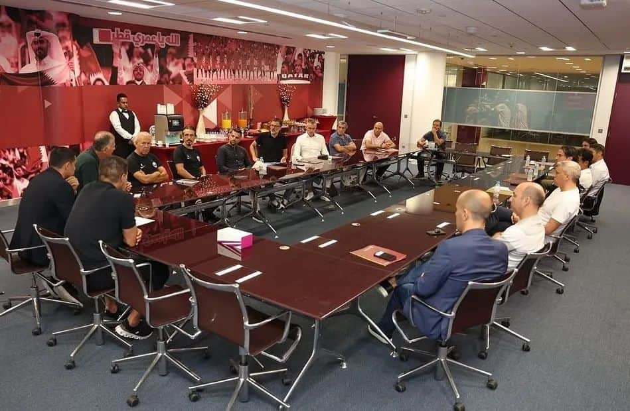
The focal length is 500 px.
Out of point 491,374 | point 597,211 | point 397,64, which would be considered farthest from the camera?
point 397,64

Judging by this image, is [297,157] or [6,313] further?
[297,157]

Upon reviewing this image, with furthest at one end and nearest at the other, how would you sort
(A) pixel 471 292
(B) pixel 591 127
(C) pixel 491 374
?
(B) pixel 591 127, (C) pixel 491 374, (A) pixel 471 292

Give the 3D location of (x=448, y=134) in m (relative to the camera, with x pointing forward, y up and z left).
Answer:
(13.13, 1.85, -3.48)

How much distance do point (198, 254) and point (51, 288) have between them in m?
1.36

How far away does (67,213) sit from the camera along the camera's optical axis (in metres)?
3.75

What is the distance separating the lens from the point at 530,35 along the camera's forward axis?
26.1 feet

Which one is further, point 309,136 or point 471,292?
point 309,136

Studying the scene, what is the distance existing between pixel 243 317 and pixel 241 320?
42 mm

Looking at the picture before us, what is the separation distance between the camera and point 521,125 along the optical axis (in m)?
11.9

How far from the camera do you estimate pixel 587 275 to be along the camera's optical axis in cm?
542

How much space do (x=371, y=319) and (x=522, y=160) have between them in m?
5.86

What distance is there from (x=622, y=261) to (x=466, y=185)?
1975mm

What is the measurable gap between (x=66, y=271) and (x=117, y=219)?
0.51 metres

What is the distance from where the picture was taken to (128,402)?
2939mm

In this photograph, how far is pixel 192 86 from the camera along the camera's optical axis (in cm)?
960

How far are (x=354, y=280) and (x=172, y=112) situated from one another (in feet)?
22.4

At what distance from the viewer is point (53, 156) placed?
3.75 meters

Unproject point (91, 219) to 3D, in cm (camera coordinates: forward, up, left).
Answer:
(329, -9, 147)

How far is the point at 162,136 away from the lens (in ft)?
28.1

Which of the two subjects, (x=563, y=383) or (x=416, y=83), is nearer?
(x=563, y=383)

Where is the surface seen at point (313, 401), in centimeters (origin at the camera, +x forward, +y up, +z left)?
(304, -118, 1)

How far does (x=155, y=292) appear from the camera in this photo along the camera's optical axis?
10.4 ft
